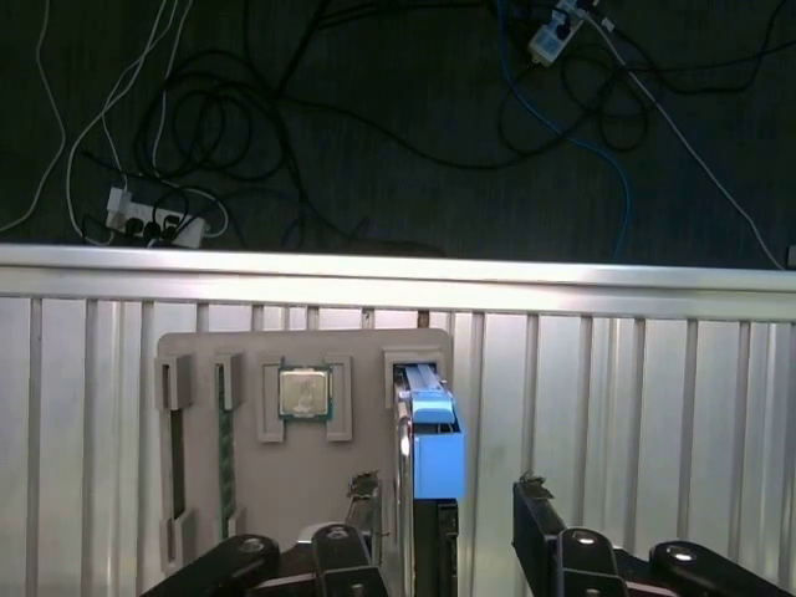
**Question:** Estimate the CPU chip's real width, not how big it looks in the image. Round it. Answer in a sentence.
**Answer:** A gripper closing on the CPU chip needs an opening of about 0.03 meters.

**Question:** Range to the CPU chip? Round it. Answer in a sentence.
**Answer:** The camera sees the CPU chip at a depth of 0.34 meters.

